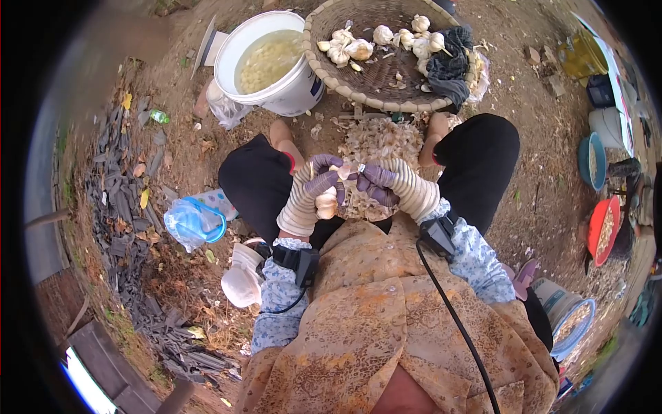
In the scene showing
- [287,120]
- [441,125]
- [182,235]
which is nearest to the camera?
[182,235]

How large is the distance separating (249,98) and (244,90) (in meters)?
0.186

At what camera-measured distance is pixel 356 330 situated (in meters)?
0.220

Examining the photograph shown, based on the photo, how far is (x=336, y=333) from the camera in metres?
0.228

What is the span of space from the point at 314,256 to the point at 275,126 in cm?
69.3

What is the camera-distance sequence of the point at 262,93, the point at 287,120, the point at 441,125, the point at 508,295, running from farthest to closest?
the point at 287,120, the point at 441,125, the point at 262,93, the point at 508,295

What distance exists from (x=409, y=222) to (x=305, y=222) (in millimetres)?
194

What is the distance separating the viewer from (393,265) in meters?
0.304

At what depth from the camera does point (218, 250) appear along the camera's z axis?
999 mm

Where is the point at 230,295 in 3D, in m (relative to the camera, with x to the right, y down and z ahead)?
(-0.500, 0.366, 0.759)

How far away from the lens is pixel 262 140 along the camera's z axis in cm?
59.1

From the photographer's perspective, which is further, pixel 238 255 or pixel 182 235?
pixel 238 255

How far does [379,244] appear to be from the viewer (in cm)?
34.6

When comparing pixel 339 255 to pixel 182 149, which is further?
pixel 182 149

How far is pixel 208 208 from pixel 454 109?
900 millimetres

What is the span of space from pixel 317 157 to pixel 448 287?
0.284 metres

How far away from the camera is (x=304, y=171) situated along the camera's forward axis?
350mm

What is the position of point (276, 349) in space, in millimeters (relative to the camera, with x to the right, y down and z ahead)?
(-105, 204, 249)

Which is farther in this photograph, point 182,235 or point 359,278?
point 182,235

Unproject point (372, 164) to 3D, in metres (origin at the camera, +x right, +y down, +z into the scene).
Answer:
(0.041, -0.073, 0.334)

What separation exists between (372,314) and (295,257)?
18.6cm

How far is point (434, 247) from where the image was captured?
323 millimetres

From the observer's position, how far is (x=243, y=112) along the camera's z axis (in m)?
0.796
